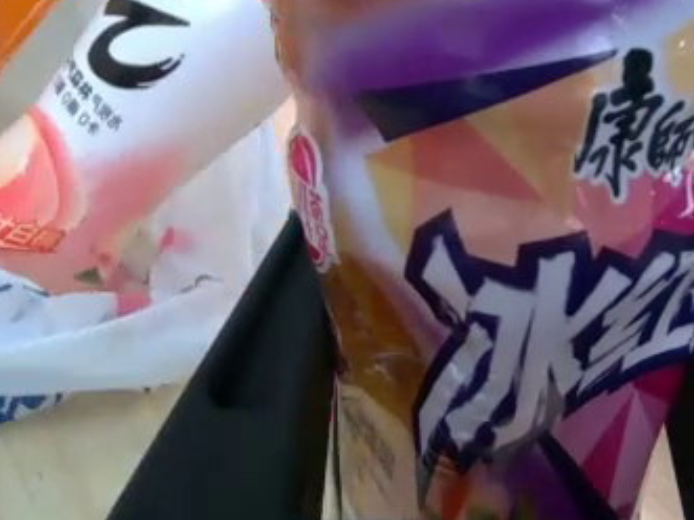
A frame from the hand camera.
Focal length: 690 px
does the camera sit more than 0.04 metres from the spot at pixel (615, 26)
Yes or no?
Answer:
yes
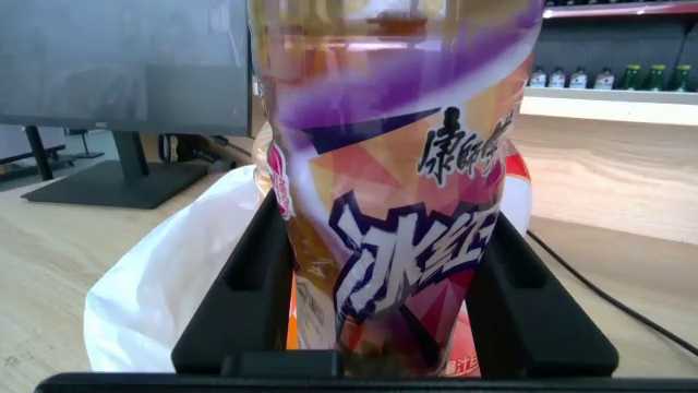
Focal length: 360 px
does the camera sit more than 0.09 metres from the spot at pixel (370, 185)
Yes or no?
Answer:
no
